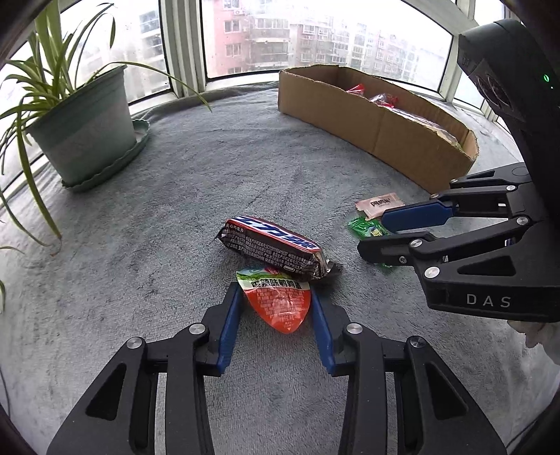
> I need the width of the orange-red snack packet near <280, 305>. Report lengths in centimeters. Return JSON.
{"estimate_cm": 3.5}
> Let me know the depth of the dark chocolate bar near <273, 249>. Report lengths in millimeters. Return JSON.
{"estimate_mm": 114}
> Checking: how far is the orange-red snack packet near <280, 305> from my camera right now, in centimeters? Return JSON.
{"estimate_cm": 9.9}
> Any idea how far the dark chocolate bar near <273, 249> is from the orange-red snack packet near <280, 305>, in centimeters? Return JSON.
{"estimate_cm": 3.0}
